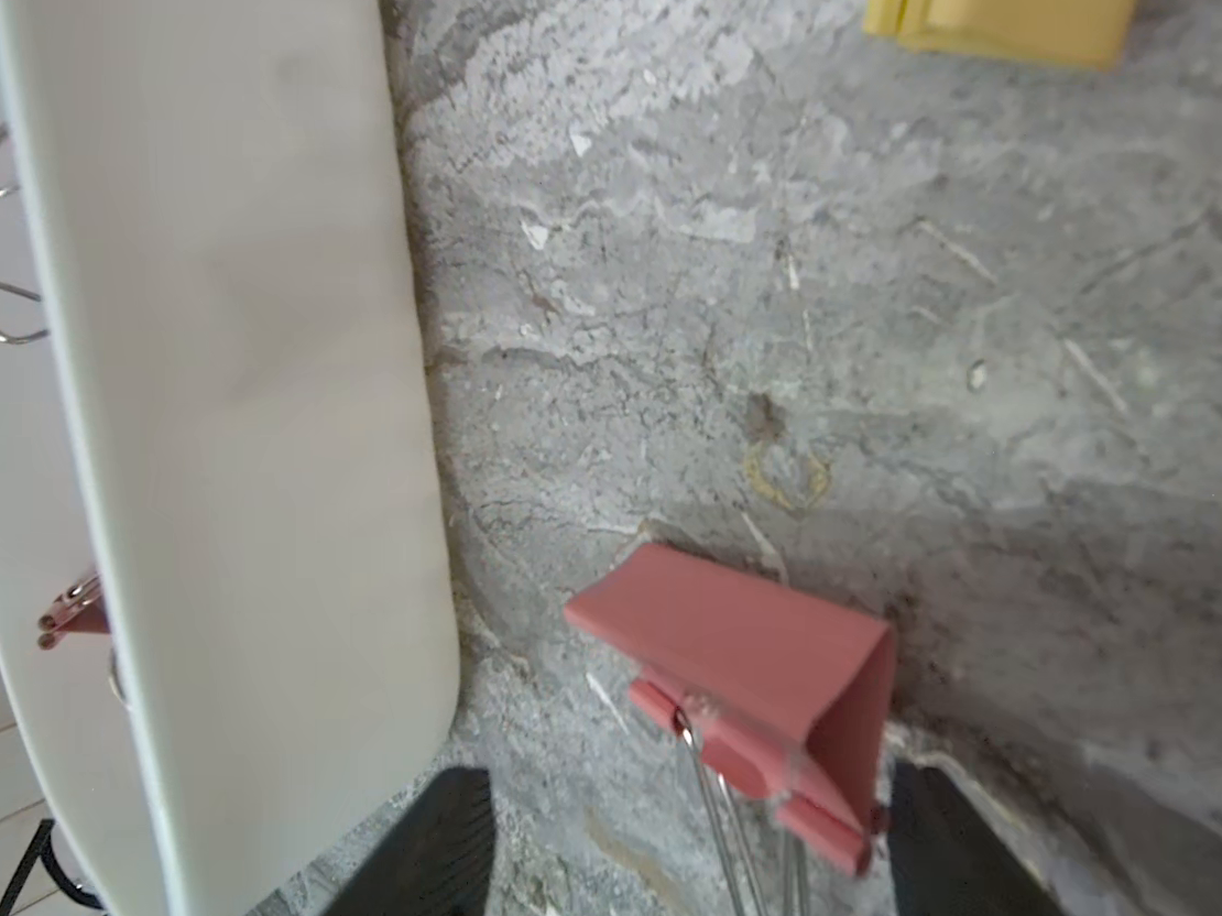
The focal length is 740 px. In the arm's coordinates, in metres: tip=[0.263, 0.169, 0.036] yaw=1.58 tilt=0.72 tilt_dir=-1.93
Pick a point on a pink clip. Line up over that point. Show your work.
Pink clip: at (743, 683)
Where the gripper would land: (815, 695)
Gap right in the picture ≈ 0.002 m
Gap up in the picture ≈ 0.015 m
Picture right, in the arm's axes = (cos(yaw), sin(yaw)) = (cos(1.58), sin(1.58)) = (-0.009, 1.000)
Picture up, in the arm's axes = (-sin(yaw), cos(yaw)) = (-1.000, -0.009)
Move = gap right × picture right + gap up × picture up = 0.002 × (-0.009, 1.000) + 0.015 × (-1.000, -0.009) = (-0.015, 0.002) m
Target = tip + move = (0.263, 0.169) + (-0.015, 0.002) = (0.248, 0.171) m
Length of the move = √((-0.015)² + 0.002²) = 0.015 m
Lined up before moving (within 0.02 m)? 0.015 < 0.02, so yes
